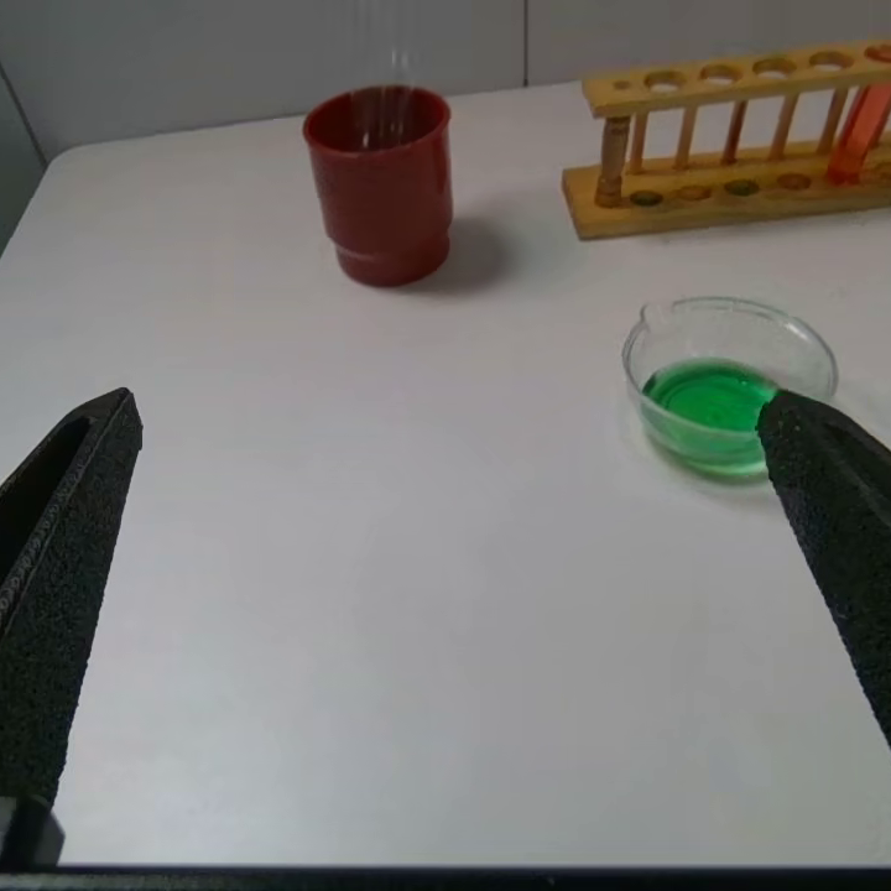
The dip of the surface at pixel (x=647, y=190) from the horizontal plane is 4°.
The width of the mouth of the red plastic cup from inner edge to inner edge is 7.6 cm.
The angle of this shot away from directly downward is 41°.
